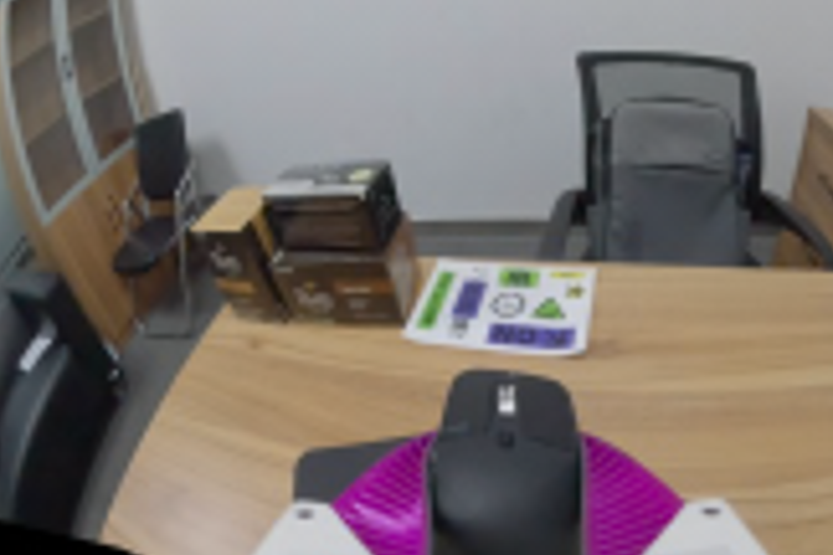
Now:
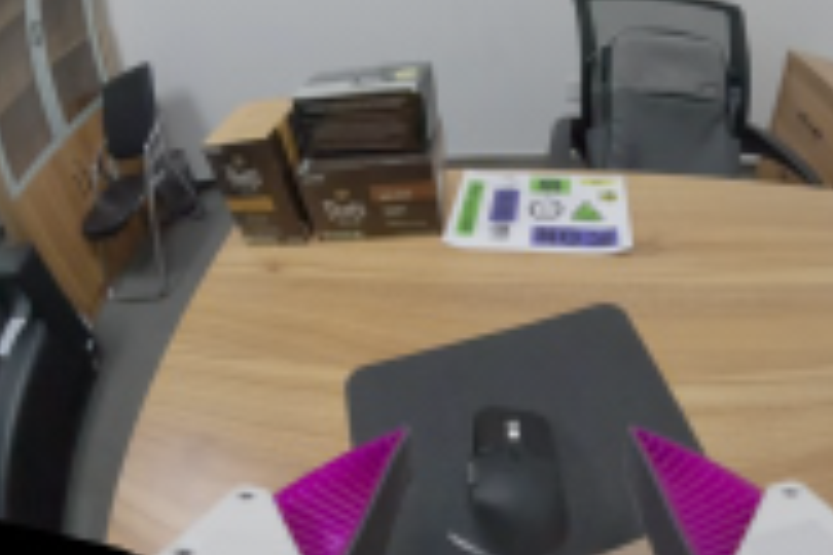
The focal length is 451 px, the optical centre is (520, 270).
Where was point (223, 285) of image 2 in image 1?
[212, 355]
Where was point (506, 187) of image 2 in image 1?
[475, 279]
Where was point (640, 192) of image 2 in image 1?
[609, 286]
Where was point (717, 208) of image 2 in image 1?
[692, 302]
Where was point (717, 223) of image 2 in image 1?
[688, 320]
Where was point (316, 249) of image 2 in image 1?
[292, 330]
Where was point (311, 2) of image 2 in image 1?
[336, 61]
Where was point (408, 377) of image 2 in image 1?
[348, 465]
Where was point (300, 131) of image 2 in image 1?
[274, 223]
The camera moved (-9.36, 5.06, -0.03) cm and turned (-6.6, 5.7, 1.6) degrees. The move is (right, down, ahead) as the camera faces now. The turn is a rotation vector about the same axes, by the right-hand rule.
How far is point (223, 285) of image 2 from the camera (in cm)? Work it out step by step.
Same point in image 1: (212, 355)
Lens distortion: too large to triangulate
Estimated depth: about 43.9 cm
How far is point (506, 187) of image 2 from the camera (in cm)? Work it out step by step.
Same point in image 1: (475, 279)
Lens distortion: small
With the camera's turn undone = (475, 279) rotated by (6.6, -5.7, -1.6) degrees = (428, 229)
Parallax in x = 428 - 506 = -78 px
Pixels from centre = 428 - 520 = -92 px
Depth = (focal length * move right - pixels from centre * move ahead) / parallax = (451 * (-9.36) - (-92) * (-0.03)) / (-78) = (-4221.36 - 2.76) / (-78) = -4224.12 / (-78) = 54.2 cm
